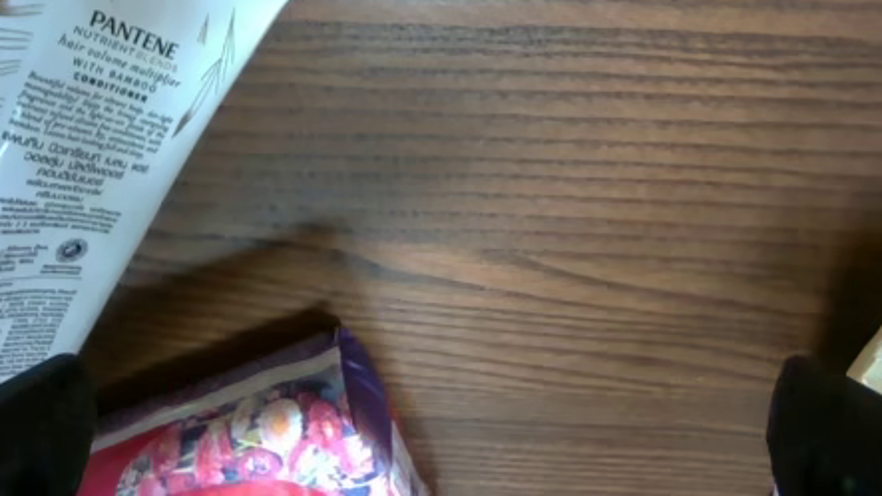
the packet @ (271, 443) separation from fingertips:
4.1 in
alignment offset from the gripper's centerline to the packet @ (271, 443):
1.6 in to the left and 3.0 in down
